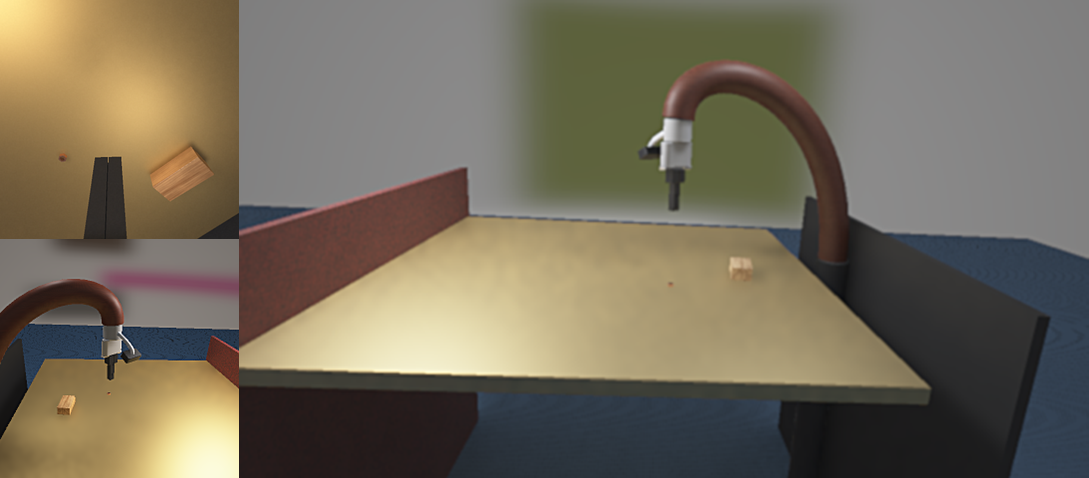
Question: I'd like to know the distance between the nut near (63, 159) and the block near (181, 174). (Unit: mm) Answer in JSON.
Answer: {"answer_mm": 205}

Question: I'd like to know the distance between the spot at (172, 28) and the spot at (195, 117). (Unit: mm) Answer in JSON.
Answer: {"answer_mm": 136}

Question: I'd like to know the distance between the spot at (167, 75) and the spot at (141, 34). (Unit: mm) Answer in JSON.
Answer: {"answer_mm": 66}

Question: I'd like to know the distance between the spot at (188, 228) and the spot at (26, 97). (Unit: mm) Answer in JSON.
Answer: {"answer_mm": 437}

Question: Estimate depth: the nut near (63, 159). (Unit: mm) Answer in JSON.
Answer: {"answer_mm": 327}

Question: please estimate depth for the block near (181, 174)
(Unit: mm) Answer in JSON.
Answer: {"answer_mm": 310}

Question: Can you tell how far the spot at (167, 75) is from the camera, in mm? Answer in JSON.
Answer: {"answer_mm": 273}

